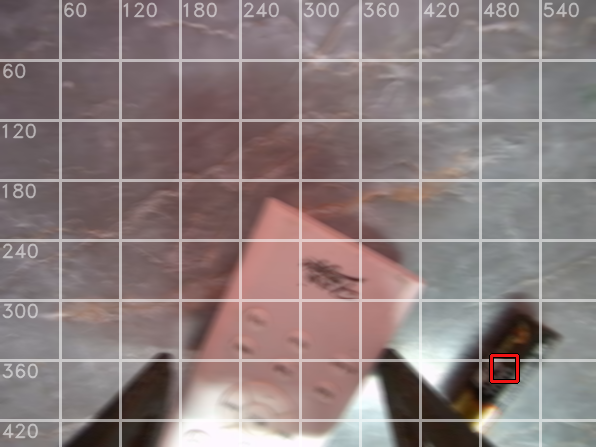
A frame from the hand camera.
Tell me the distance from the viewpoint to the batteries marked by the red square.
It's about 8.6 cm away.

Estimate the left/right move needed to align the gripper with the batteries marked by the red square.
Maybe 7.9 cm to the right.

